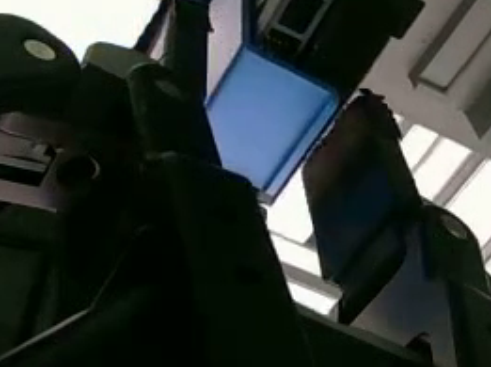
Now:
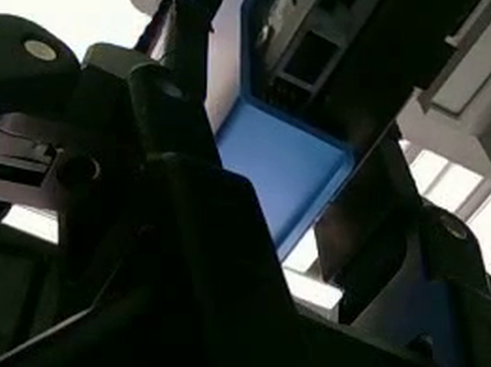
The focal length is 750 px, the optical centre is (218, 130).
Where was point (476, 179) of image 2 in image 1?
[464, 153]
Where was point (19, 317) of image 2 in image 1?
[24, 312]
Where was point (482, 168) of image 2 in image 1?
[469, 140]
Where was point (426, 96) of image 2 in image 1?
[414, 70]
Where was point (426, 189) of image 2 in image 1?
[418, 165]
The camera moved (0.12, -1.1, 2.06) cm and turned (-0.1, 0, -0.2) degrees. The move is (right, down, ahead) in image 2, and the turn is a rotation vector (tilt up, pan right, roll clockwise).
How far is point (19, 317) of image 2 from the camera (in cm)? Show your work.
Same point in image 1: (24, 312)
Lens distortion: small
With the camera's turn undone = (24, 312) rotated by (0.1, 0, 0.2) degrees = (23, 310)
Shift in y = 310 - 317 = -7 px, too small to triangulate
Depth by eye ≈ 128.6 cm
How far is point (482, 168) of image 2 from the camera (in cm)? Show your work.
Same point in image 1: (469, 140)
Lens distortion: small
With the camera's turn undone = (469, 140) rotated by (0.1, 0, 0.2) degrees = (469, 140)
Shift in y = 140 - 168 = -28 px
Pixels from centre = 140 - 130 = 10 px
Depth = (focal length * move down - pixels from centre * move ahead) / shift = (750 * (-1.1) - 10 * 2.06) / (-28) = (-825 - 20.6) / (-28) = -845.6 / (-28) = 30.2 cm
